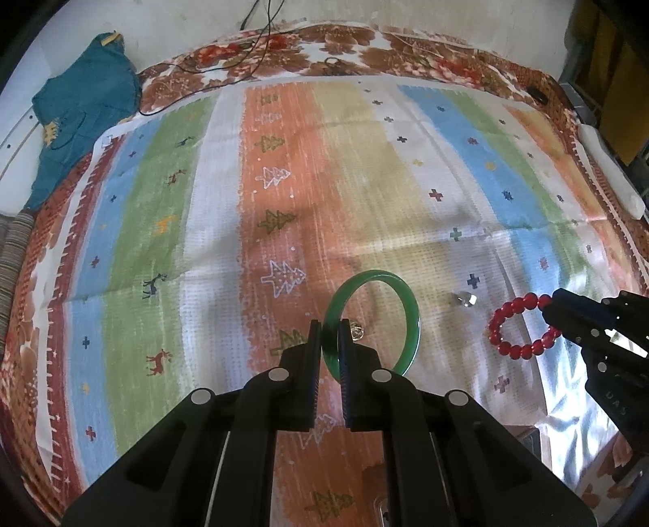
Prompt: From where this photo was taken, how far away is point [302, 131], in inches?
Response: 12.8 inches

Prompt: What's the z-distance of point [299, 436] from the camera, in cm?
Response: 16.9 centimetres

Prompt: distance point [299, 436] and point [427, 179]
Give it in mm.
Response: 317 millimetres

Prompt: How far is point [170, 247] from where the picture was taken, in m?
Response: 0.238 metres

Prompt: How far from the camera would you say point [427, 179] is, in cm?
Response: 29.0 centimetres

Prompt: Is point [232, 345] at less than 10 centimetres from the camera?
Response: no

